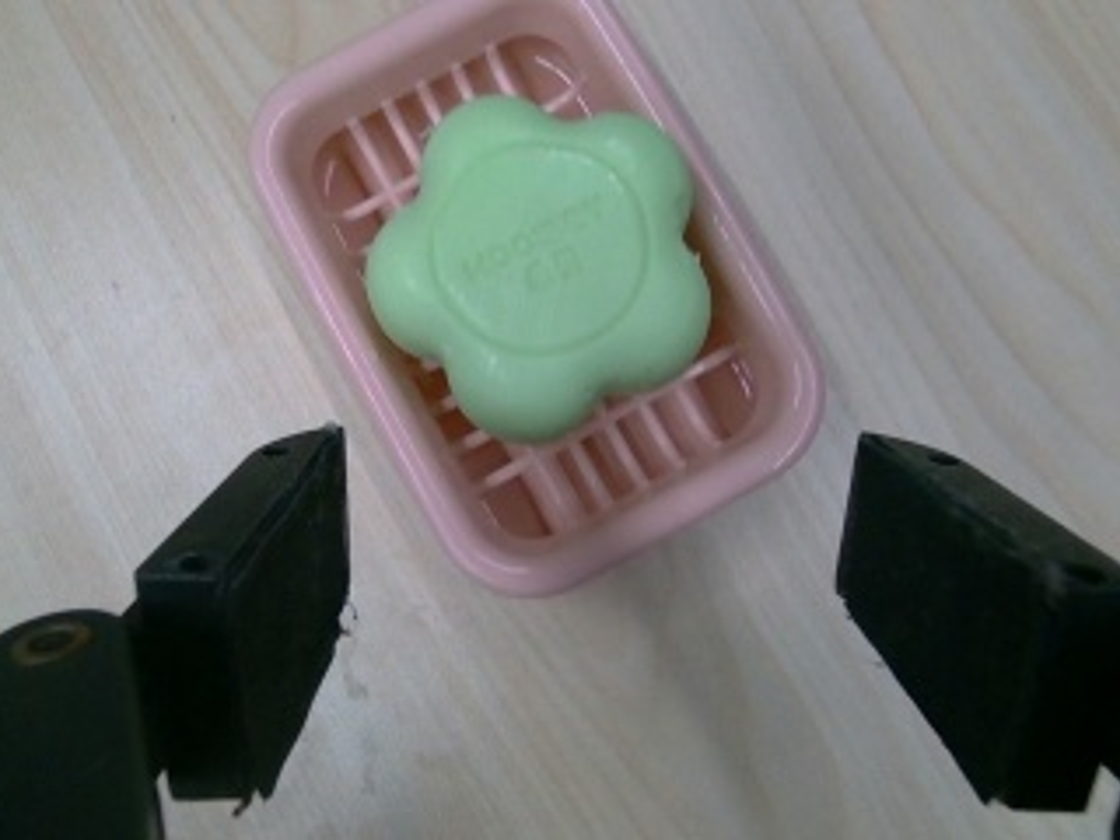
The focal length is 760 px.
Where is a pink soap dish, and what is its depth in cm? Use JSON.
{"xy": [544, 512], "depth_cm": 16.2}
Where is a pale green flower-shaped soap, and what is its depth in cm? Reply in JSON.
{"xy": [533, 271], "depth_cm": 13.3}
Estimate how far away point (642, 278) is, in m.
0.133
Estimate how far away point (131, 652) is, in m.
0.064
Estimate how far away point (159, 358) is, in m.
0.189
